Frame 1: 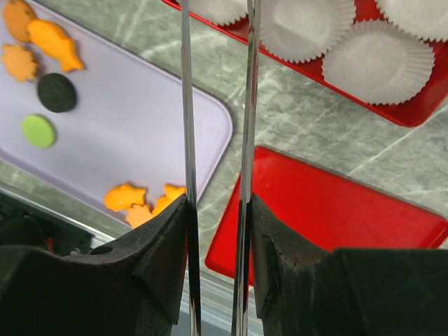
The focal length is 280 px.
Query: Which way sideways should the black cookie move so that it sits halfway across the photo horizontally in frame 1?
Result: right
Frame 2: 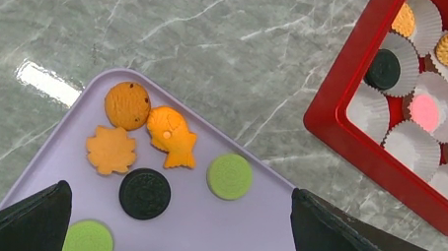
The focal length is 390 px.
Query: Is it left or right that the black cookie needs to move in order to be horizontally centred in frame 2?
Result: right
